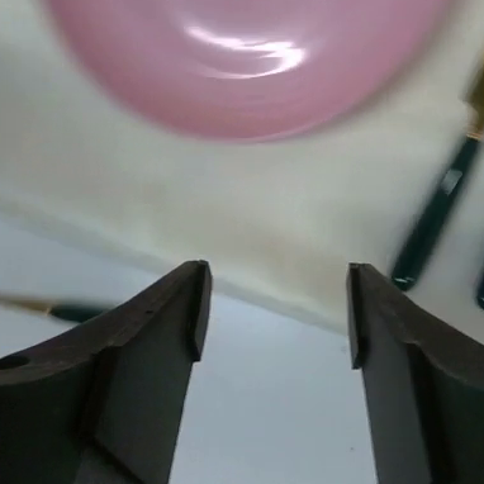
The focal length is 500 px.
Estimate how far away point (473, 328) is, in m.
0.247
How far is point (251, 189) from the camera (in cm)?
25.4
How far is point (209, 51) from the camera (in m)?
0.243
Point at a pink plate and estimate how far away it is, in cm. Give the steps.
Location: (238, 24)
Edge pixels: (58, 25), (435, 25)
Apparent size = 435 - 58 = 377 px
True size ≈ 18.5 cm
Depth = focal length · true size / apparent size = 500 · 18.5 / 377 = 24.5 cm
